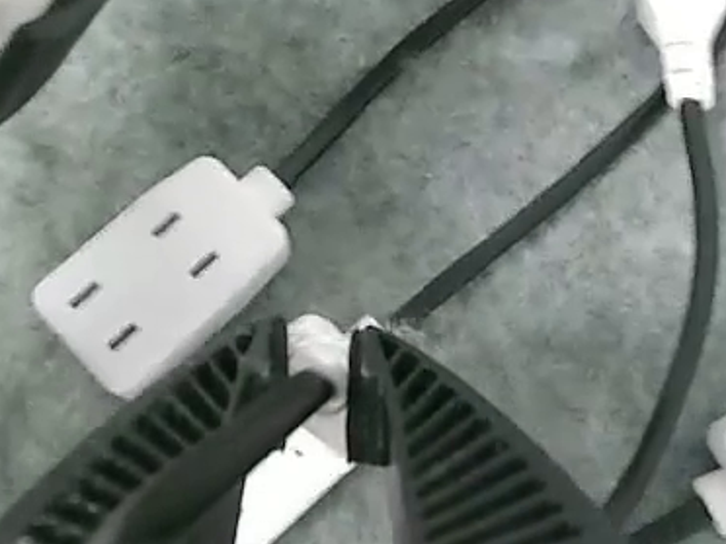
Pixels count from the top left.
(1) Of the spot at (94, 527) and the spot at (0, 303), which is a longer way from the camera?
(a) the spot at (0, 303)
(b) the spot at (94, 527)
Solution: (a)
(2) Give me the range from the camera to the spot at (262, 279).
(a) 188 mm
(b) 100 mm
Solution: (a)
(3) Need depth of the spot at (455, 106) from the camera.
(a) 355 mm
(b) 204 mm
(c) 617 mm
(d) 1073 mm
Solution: (b)
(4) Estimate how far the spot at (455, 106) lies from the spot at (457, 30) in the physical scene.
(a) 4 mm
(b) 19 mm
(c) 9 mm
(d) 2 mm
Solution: (b)
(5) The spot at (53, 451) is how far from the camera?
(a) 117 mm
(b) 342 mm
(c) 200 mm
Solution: (c)
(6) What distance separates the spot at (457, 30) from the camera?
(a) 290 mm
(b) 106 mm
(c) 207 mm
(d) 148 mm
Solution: (c)
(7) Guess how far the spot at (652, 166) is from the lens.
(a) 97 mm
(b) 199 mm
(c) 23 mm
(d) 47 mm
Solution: (b)
